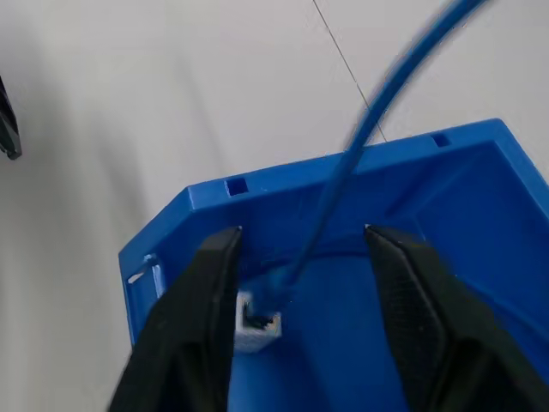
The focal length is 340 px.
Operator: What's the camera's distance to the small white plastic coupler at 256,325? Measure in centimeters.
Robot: The small white plastic coupler at 256,325 sits about 15.2 cm away.
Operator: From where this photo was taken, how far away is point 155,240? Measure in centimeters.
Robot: Around 13.2 cm.
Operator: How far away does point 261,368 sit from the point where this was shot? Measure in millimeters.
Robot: Roughly 176 mm.
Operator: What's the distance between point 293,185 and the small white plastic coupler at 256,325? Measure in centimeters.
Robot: ~6.7 cm
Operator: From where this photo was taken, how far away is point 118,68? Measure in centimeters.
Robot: The camera is 25.0 cm from point 118,68.
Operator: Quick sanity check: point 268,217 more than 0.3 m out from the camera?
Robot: no
